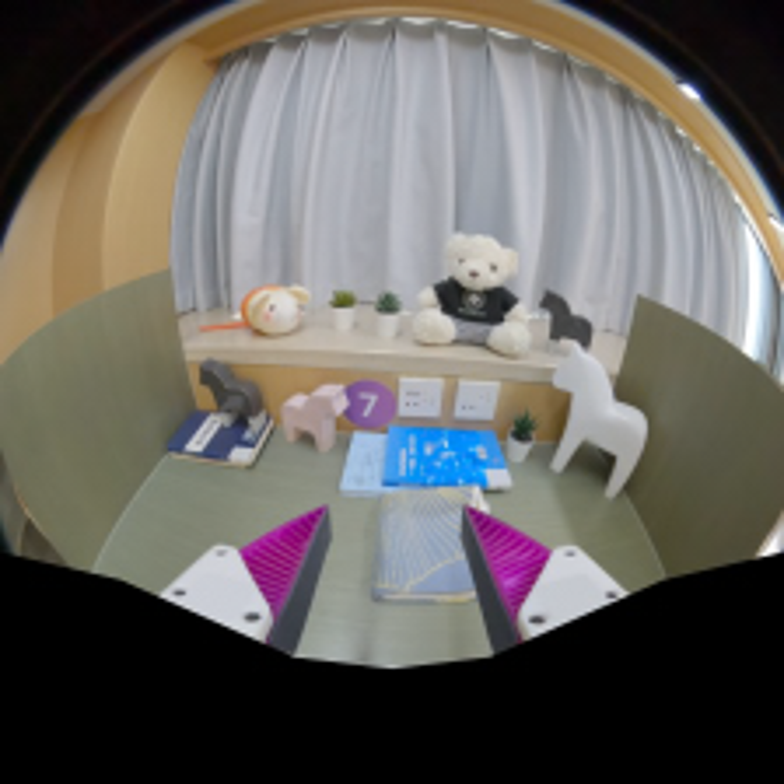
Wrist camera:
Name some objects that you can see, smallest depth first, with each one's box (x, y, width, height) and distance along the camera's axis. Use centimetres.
grey patterned notebook: [371, 486, 115, 116], 39.8 cm
white horse figurine: [550, 343, 98, 154], 47.7 cm
light blue booklet: [340, 430, 59, 67], 54.2 cm
pink horse figurine: [280, 385, 70, 67], 57.2 cm
dark grey horse figurine: [200, 360, 62, 60], 57.9 cm
blue book: [385, 427, 126, 63], 58.1 cm
dark blue book: [168, 410, 105, 56], 59.2 cm
small potted plant: [508, 410, 31, 52], 59.7 cm
dark grey horse figurine: [539, 290, 53, 60], 60.2 cm
orange and white plush toy: [200, 287, 112, 49], 61.3 cm
white teddy bear: [413, 234, 119, 123], 61.4 cm
white wall socket: [455, 378, 45, 42], 62.3 cm
white wall socket: [399, 378, 45, 38], 62.6 cm
small potted plant: [374, 290, 28, 50], 64.3 cm
small potted plant: [329, 290, 28, 42], 68.8 cm

